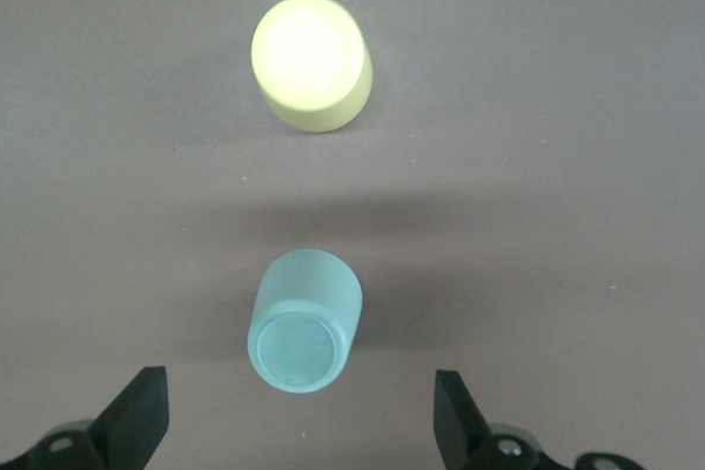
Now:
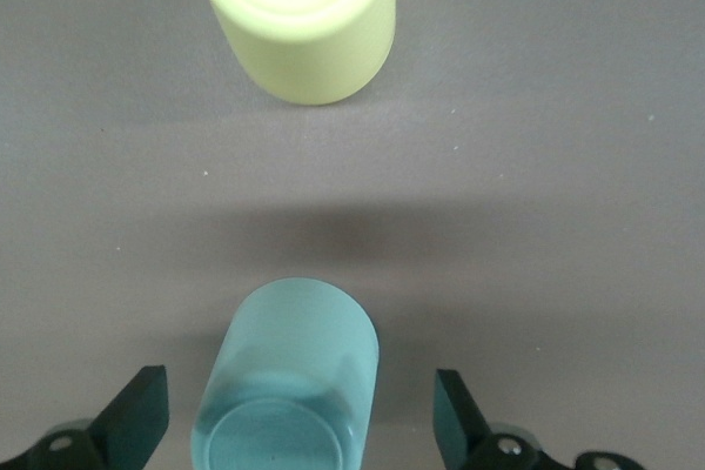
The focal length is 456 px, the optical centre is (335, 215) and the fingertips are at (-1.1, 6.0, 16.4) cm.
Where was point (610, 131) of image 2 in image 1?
[517, 148]
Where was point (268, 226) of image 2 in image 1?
[286, 213]
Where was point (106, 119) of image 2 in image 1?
[175, 142]
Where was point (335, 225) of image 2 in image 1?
[333, 212]
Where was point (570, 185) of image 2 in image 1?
[491, 185]
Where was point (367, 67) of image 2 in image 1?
[353, 111]
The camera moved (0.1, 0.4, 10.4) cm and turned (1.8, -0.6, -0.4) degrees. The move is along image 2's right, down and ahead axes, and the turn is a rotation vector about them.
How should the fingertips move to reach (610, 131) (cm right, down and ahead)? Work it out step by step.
Match in image 1: (517, 148)
Lens distortion: small
With the camera's turn undone = (517, 148) rotated by (-1.8, 0.6, 0.4) degrees = (522, 164)
Disparity in x = 522 − 610 = -88 px
Pixels from centre = 522 − 335 = 187 px
Depth = (focal length × move right − pixels from centre × move ahead) / disparity = (456 × 0.1 − 187 × 10.4) / (-88) = (45.6 − 1944.8) / (-88) = -1899.2 / (-88) = 21.6 cm
Right of the camera = (x − centre x) × depth / focal length = (610 − 335) × 21.6 / 456 = 13.0 cm
Down from the camera = (y − centre y) × depth / focal length = (131 − 215) × 21.6 / 456 = -4.0 cm
Offset = (right, down, depth) − fingertips = (13.0, -4.0, 21.6) − (-1.1, 6.0, 16.4) = (14.1, -10.0, 5.2) cm
Would the fingertips close on that exact spot? no
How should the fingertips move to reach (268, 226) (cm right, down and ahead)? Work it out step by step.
Match in image 1: (286, 213)
Lens distortion: small
With the camera's turn undone = (286, 213) rotated by (-1.8, 0.6, 0.4) degrees = (291, 227)
Disparity in x = 291 − 268 = 23 px
Pixels from centre = 291 − 335 = -44 px
Depth = (focal length × move right − pixels from centre × move ahead) / disparity = (456 × 0.1 − (-44) × 10.4) / 23 = (45.6 − (-457.6)) / 23 = 503.2 / 23 = 21.9 cm
Right of the camera = (x − centre x) × depth / focal length = (268 − 335) × 21.9 / 456 = -3.2 cm
Down from the camera = (y − centre y) × depth / focal length = (226 − 215) × 21.9 / 456 = 0.5 cm
Offset = (right, down, depth) − fingertips = (-3.2, 0.5, 21.9) − (-1.1, 6.0, 16.4) = (-2.1, -5.5, 5.5) cm
Would the fingertips close on that exact spot? no
